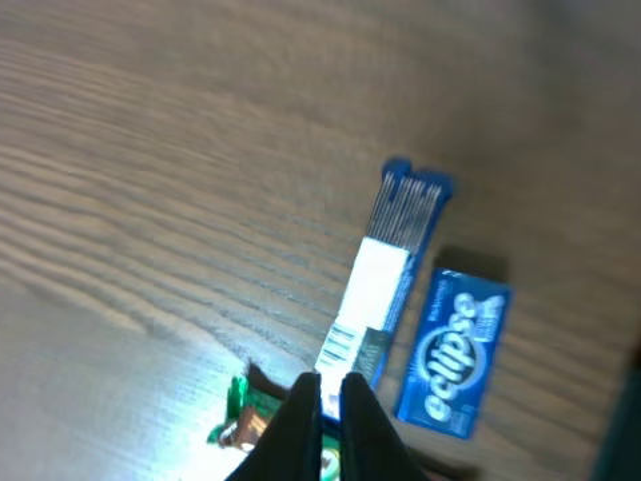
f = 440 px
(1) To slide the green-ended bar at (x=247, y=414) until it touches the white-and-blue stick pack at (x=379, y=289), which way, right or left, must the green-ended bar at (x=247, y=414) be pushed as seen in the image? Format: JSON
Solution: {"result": "right"}
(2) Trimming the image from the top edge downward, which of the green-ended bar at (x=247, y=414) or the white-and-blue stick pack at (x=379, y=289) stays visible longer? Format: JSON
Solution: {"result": "the green-ended bar"}
